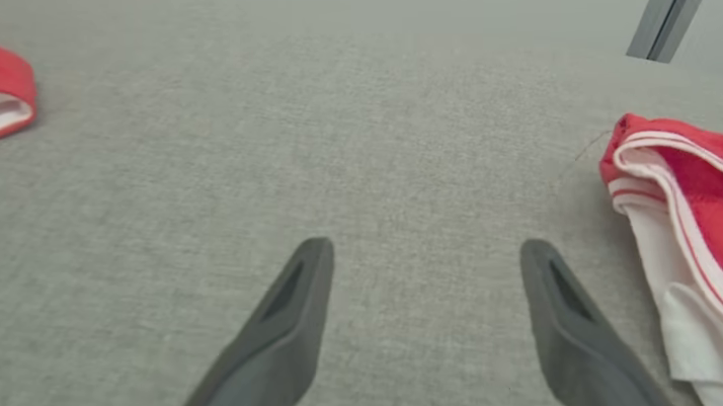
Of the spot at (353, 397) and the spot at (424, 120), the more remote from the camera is the spot at (424, 120).
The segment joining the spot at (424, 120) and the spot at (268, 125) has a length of 7.3 cm.
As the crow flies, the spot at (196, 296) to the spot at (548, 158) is 15.9 cm.
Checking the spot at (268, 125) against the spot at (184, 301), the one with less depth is the spot at (184, 301).
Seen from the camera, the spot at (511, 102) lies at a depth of 26.4 cm.
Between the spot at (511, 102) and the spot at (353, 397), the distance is 18.7 cm.
